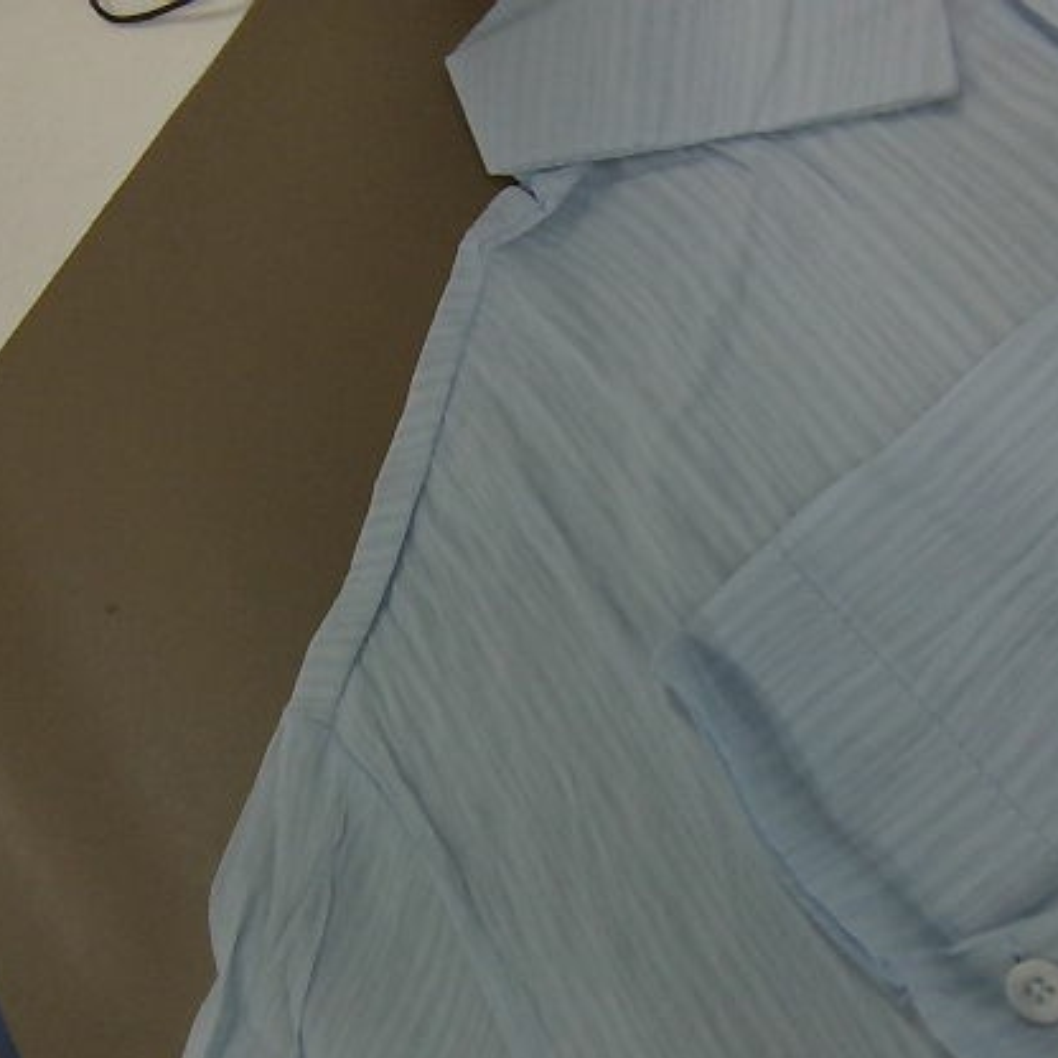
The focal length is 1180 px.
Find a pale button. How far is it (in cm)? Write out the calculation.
Pixel: (1041, 990)
Opposite edges: (1040, 960), (1040, 1023)
Span in the image = 1023 − 960 = 63 px
Physical span ≈ 1.2 cm
Distance from the camera = focal length × physical span / span in the image = 1180 × 1.2 / 63 = 22.5 cm
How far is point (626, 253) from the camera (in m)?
0.299
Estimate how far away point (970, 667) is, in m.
0.245
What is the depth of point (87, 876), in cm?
37.4
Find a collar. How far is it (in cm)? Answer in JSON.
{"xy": [565, 82], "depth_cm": 30.6}
